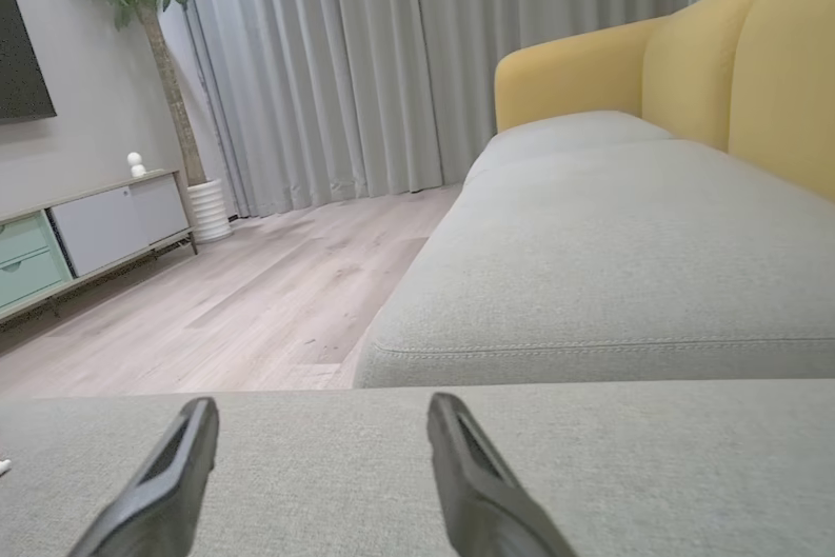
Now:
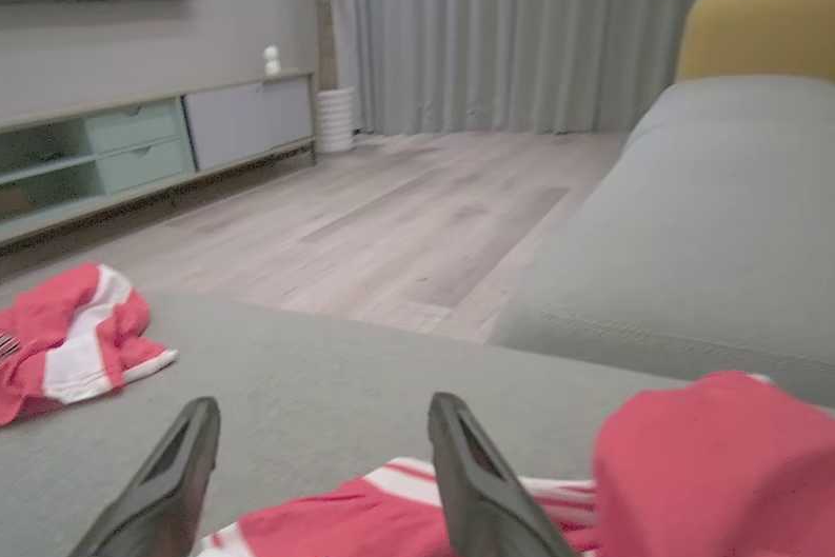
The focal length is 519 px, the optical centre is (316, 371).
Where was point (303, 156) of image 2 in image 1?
[185, 247]
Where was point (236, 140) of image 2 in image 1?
[111, 242]
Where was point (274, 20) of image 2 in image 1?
[132, 128]
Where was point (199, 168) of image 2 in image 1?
[77, 275]
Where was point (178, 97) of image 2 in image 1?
[43, 210]
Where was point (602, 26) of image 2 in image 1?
[429, 97]
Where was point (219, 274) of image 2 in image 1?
[109, 374]
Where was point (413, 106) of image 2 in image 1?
[281, 188]
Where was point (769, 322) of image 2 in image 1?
[574, 319]
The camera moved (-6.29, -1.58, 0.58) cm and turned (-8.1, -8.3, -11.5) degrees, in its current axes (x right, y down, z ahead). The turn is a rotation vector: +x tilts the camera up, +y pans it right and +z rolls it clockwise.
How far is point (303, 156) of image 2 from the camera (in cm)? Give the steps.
In image 1: (185, 247)
Lens distortion: small
Without the rotation = (185, 247) rotated by (8.1, 8.3, 11.5) degrees = (293, 153)
Parallax in x = 293 - 303 = -10 px
Pixels from centre = 293 - 316 = -23 px
Depth = (focal length * move right - pixels from centre * move ahead) / parallax = (519 * (-6.29) - (-23) * 0.58) / (-10) = (-3264.51 - (-13.34)) / (-10) = -3251.17 / (-10) = 325.1 cm
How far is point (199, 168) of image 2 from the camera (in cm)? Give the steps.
In image 1: (77, 275)
Lens distortion: small
Without the rotation = (77, 275) rotated by (8.1, 8.3, 11.5) degrees = (185, 165)
Parallax in x = 185 - 199 = -14 px
Pixels from centre = 185 - 316 = -131 px
Depth = (focal length * move right - pixels from centre * move ahead) / parallax = (519 * (-6.29) - (-131) * 0.58) / (-14) = (-3264.51 - (-75.98)) / (-14) = -3188.53 / (-14) = 227.8 cm
